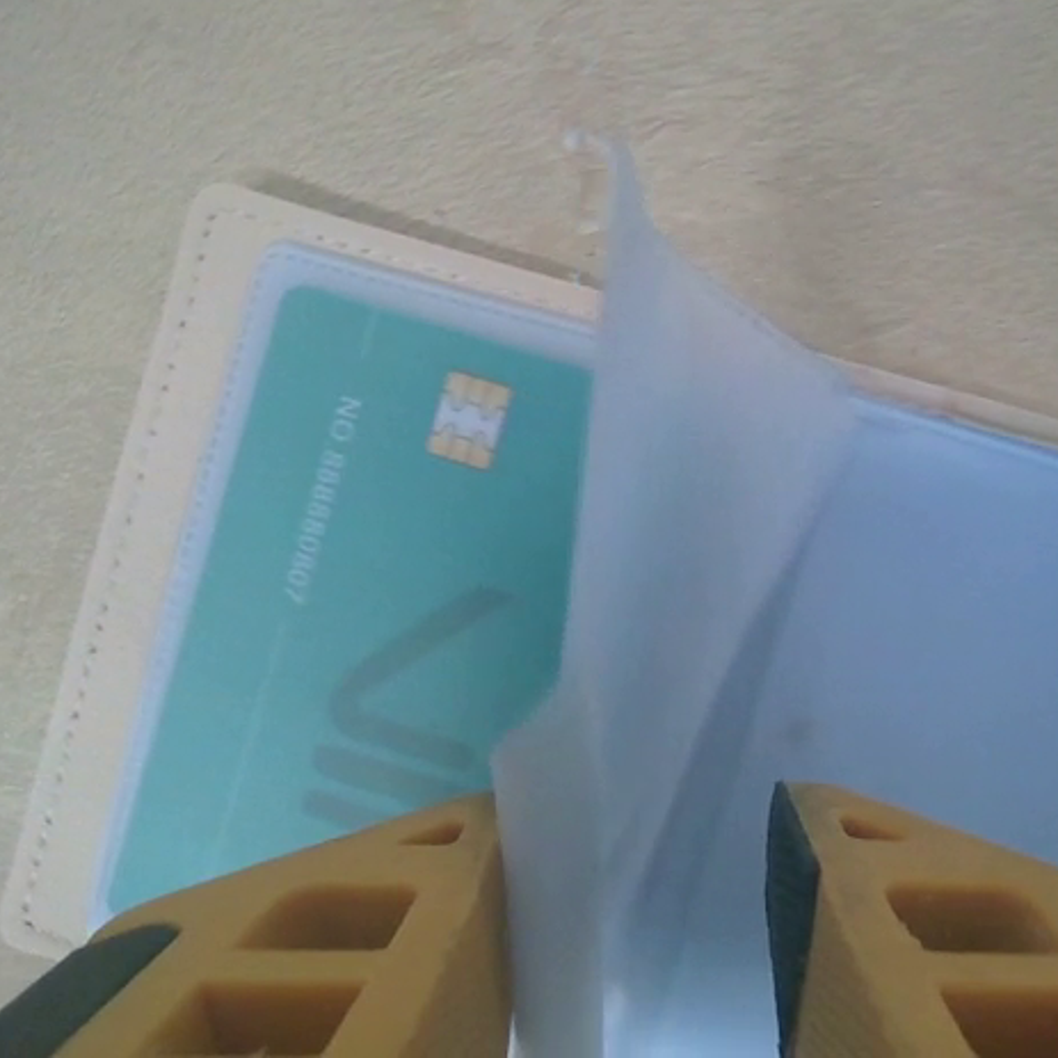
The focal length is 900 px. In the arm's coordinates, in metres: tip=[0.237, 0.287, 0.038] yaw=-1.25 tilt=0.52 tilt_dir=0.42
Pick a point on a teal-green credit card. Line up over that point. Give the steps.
Teal-green credit card: pixel (346, 579)
Going straight down, the gripper lands at: (664, 784)
Error right in the picture ~ -0.041 m
Error up in the picture ~ 0.025 m
Picture right, in the arm's axes = (cos(yaw), sin(yaw)) = (cos(-1.25), sin(-1.25)) = (0.315, -0.949)
Picture up, in the arm's axes = (-sin(yaw), cos(yaw)) = (0.949, 0.315)
Move = error right * picture right + error up * picture up = -0.041 * (0.315, -0.949) + 0.025 * (0.949, 0.315) = (0.011, 0.047) m
New position = tip + move = (0.237, 0.287) + (0.011, 0.047) = (0.248, 0.334) m
Distance to move = sqrt(0.011**2 + 0.047**2) = 0.048 m
Lined up already (within 0.02 m)? 0.048 >= 0.02, so no
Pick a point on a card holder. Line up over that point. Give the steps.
Card holder: pixel (135, 560)
Going straight down, the gripper lands at: (664, 784)
Error right in the picture ~ -0.071 m
Error up in the picture ~ 0.028 m
Picture right, in the arm's axes = (cos(yaw), sin(yaw)) = (cos(-1.25), sin(-1.25)) = (0.315, -0.949)
Picture up, in the arm's axes = (-sin(yaw), cos(yaw)) = (0.949, 0.315)
Move = error right * picture right + error up * picture up = -0.071 * (0.315, -0.949) + 0.028 * (0.949, 0.315) = (0.004, 0.076) m
New position = tip + move = (0.237, 0.287) + (0.004, 0.076) = (0.241, 0.363) m
Distance to move = sqrt(0.004**2 + 0.076**2) = 0.076 m
Lined up already (within 0.02 m)? 0.076 >= 0.02, so no
